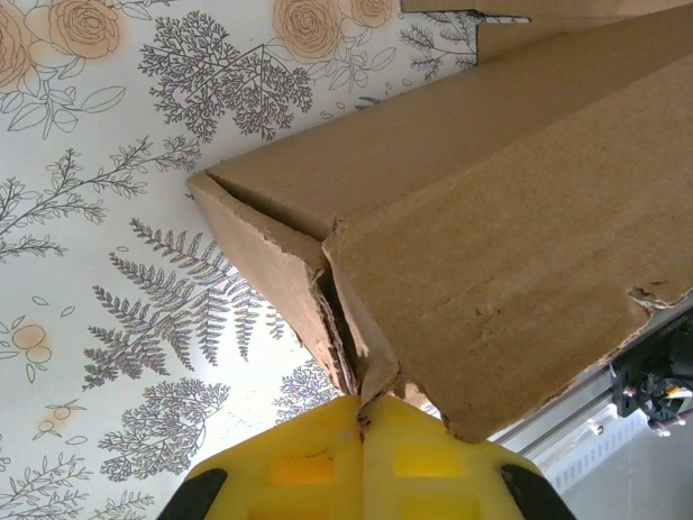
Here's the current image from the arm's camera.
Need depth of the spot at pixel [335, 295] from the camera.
8.7 centimetres or so.
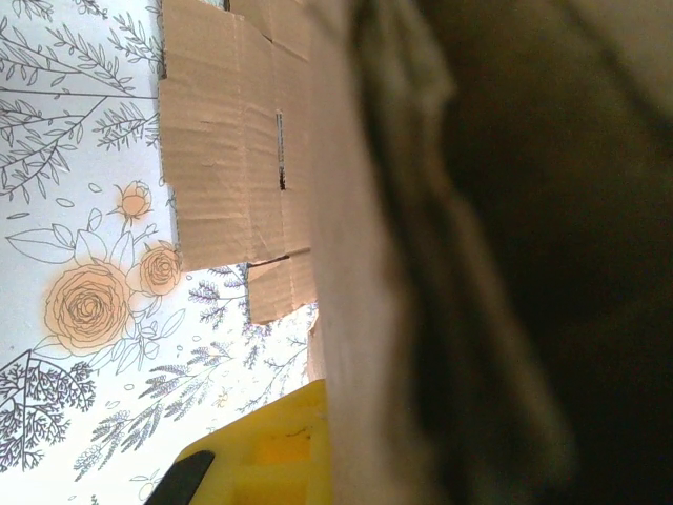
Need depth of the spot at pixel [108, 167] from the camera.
19.4 centimetres or so.
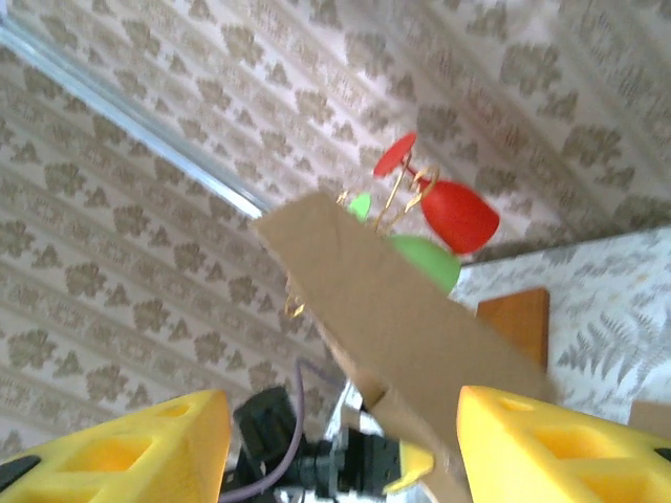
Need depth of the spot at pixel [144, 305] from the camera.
80.0 centimetres or so.
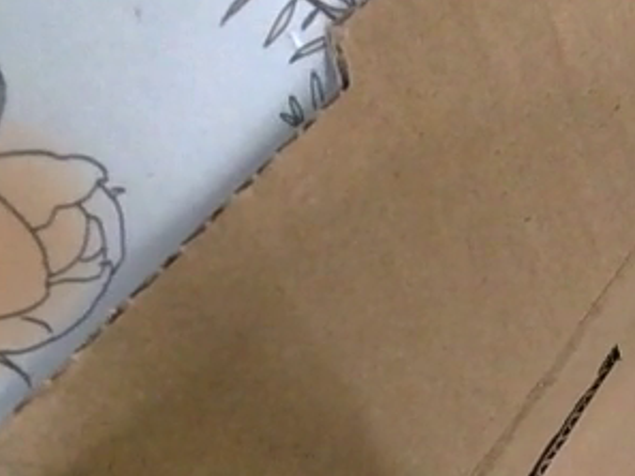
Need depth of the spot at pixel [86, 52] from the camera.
6.2 centimetres or so.
